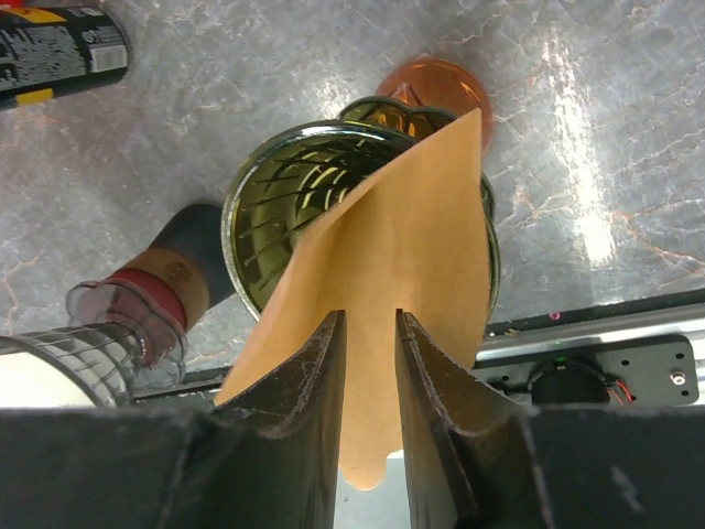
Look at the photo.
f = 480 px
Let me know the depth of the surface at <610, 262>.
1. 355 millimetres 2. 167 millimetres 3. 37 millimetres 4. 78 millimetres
1
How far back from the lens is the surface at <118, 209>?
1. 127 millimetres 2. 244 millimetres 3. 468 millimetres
3
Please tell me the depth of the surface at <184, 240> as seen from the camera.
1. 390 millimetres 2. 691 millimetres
1
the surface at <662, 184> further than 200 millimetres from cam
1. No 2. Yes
2
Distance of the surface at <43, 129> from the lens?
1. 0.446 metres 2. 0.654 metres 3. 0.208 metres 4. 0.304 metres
1
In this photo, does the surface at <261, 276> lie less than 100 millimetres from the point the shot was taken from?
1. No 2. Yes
1
